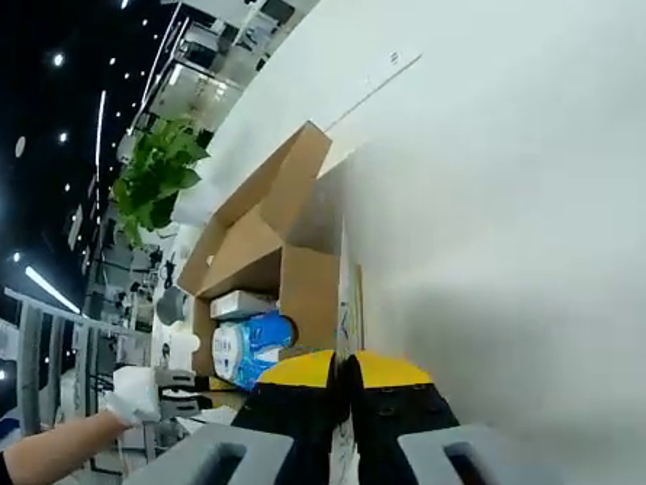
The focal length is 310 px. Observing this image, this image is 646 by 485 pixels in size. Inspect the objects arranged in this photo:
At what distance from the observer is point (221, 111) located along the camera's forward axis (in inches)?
188.16

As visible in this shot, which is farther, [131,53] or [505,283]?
[131,53]

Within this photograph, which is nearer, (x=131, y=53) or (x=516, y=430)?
(x=516, y=430)

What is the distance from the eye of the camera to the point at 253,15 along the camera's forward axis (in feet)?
8.494

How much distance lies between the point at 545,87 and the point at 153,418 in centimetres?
53.5

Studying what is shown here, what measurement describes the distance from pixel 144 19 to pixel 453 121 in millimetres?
5928

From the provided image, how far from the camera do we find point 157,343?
4.238 ft

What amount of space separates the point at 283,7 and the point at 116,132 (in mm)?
4131

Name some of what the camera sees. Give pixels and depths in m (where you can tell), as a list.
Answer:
- plant (154,177): 0.677 m
- box (260,238)
- blue pack (253,347): 0.324 m
- lid (293,185): 0.278 m

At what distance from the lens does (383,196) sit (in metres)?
0.303

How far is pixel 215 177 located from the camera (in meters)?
0.975

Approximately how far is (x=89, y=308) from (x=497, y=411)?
616.2cm

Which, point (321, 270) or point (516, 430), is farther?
point (321, 270)

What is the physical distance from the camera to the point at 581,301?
0.442 ft

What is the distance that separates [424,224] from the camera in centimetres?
25.4

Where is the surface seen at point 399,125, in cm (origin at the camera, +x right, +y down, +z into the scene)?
(8.3, -12.6, 30.7)

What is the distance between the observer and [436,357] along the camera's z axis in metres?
0.212

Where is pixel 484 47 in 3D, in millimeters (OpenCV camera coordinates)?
(160, -191, 227)
